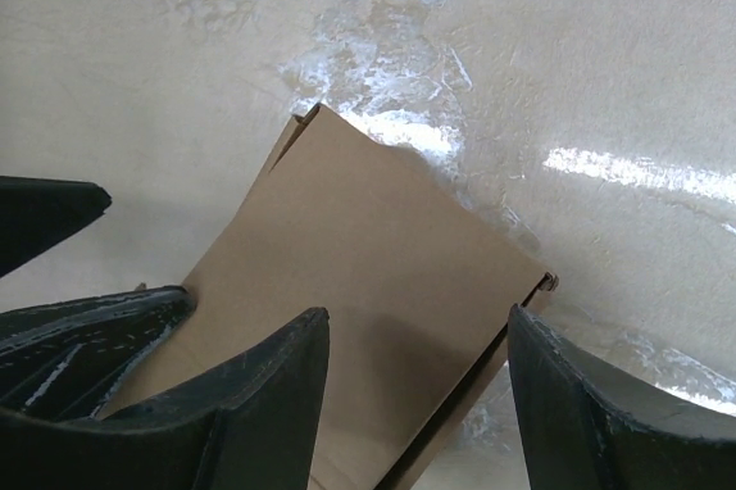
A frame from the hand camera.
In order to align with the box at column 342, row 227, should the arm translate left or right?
Left.
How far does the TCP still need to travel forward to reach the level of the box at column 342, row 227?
1.6 in.
